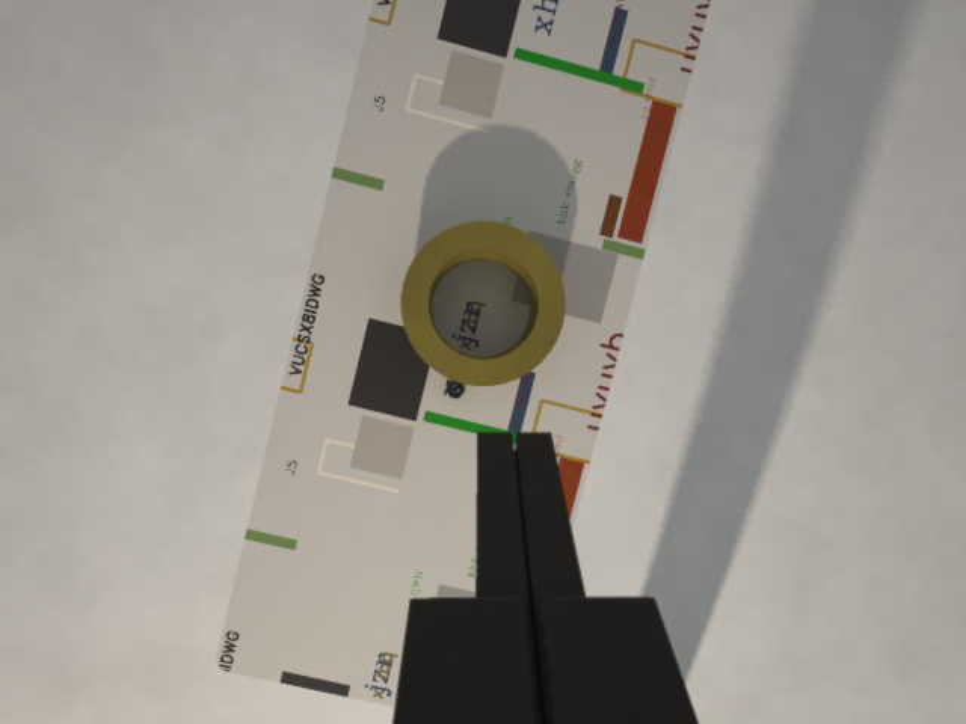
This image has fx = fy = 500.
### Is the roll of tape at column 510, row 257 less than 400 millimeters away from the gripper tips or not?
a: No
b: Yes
b

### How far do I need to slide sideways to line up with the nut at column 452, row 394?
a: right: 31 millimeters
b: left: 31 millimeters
b

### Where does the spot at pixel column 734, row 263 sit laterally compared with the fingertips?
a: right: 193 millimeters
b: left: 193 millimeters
a

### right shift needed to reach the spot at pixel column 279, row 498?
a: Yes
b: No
b

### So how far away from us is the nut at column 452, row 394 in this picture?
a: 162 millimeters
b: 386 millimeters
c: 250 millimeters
b

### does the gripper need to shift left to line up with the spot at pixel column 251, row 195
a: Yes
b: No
a

